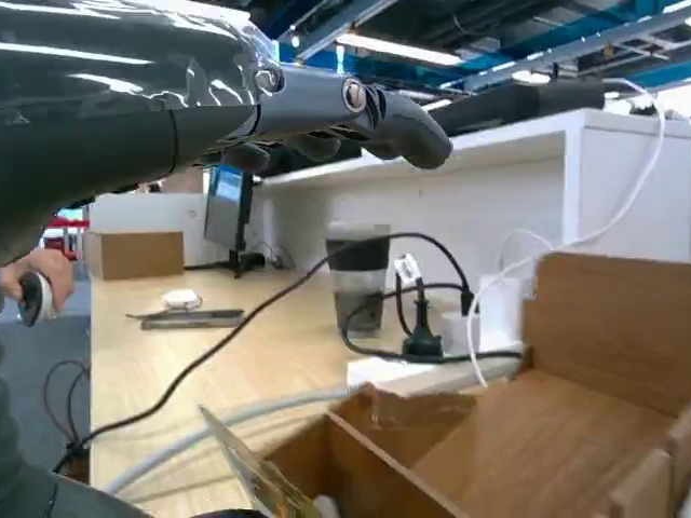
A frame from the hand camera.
Query: Which is farther away in this picture, the surface at (265, 438) or the surface at (466, 362)?
a) the surface at (265, 438) b) the surface at (466, 362)
Result: b
Query: How far is the surface at (466, 362) from the surface at (302, 412)?
a) 219 mm b) 145 mm
Result: b
Query: Between the surface at (352, 308) and the surface at (367, 214), which is further from where the shot was taken?
a) the surface at (352, 308) b) the surface at (367, 214)
Result: b
